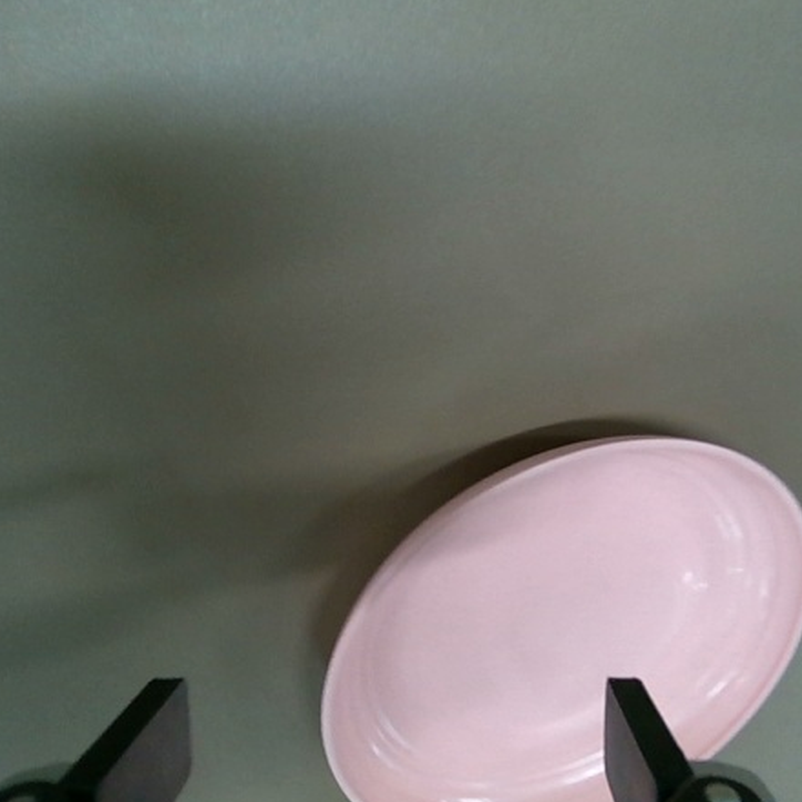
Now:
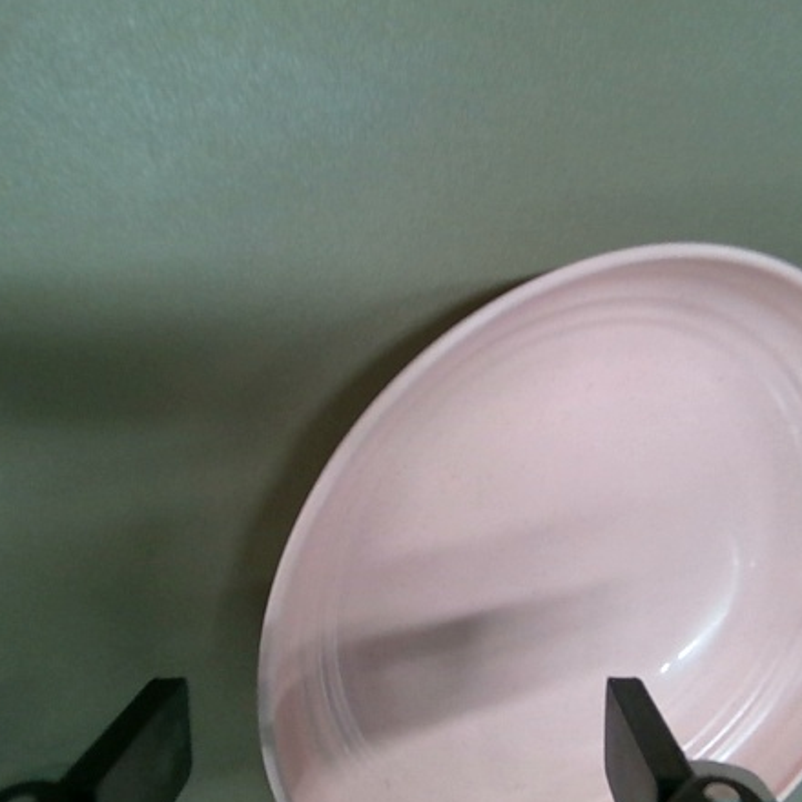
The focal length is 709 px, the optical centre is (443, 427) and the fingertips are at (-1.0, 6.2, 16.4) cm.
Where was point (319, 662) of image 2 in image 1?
[360, 680]
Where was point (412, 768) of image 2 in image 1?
[427, 740]
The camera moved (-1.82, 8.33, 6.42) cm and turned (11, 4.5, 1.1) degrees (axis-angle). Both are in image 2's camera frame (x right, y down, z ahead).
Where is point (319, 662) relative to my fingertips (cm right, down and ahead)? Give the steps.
Match in image 1: (360, 680)
Lens distortion: small
Without the rotation = (360, 680) rotated by (-11, -4.5, -1.1) degrees = (299, 854)
Shift in y = 854 - 662 = 192 px
Pixels from centre = 854 - 427 = 427 px
Depth = (focal length * move down - pixels from centre * move ahead) / shift = (709 * 8.33 - 427 * 6.42) / 192 = (5905.97 - 2741.34) / 192 = 3164.63 / 192 = 16.5 cm
Right of the camera = (x - centre x) * depth / focal length = (319 - 443) * 16.5 / 709 = -2.9 cm
Down from the camera = (y - centre y) * depth / focal length = (662 - 427) * 16.5 / 709 = 5.5 cm
From the fingertips = (right, down, depth) - fingertips = (-2.9, 5.5, 16.5) - (-1.0, 6.2, 16.4) = (-1.9, -0.7, 0.1) cm
Between the fingers? yes
